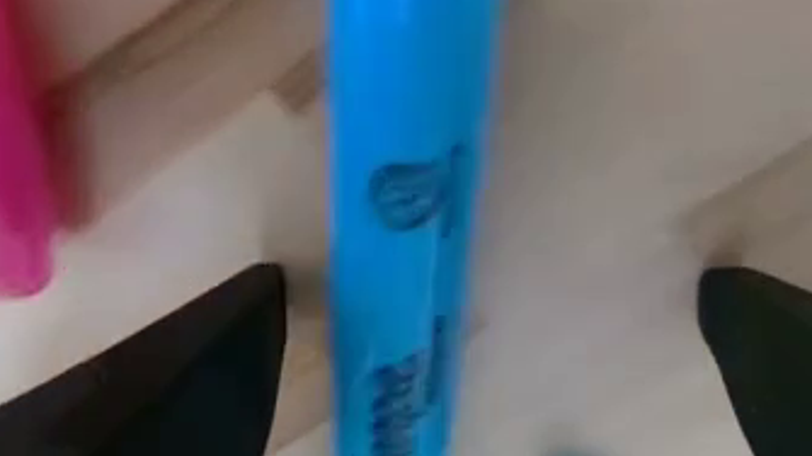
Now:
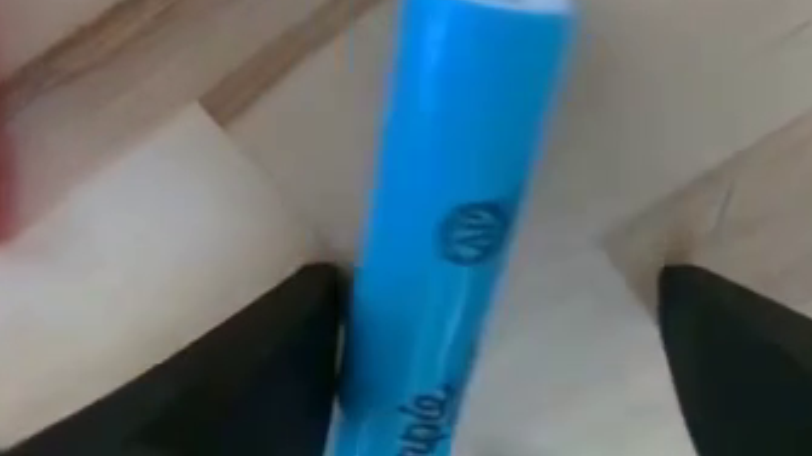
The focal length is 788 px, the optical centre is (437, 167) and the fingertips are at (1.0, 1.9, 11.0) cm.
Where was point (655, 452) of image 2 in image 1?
[724, 443]
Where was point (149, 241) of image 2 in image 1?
[223, 225]
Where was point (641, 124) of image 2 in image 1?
[696, 115]
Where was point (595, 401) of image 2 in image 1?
[662, 390]
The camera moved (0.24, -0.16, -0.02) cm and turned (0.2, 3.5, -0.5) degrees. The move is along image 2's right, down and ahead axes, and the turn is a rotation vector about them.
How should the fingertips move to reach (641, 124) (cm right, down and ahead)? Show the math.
Match in image 1: (696, 115)
Lens distortion: small, but there's too little parallax to triangulate reliably
Estimated depth ≈ 9.8 cm
Right of the camera = (x − centre x) × depth ÷ focal length = (641 − 437) × 9.8 ÷ 788 = 2.5 cm
Down from the camera = (y − centre y) × depth ÷ focal length = (124 − 167) × 9.8 ÷ 788 = -0.5 cm
Offset = (right, down, depth) − fingertips = (2.5, -0.5, 9.8) − (1.0, 1.9, 11.0) = (1.5, -2.4, -1.2) cm
Between the fingers? no
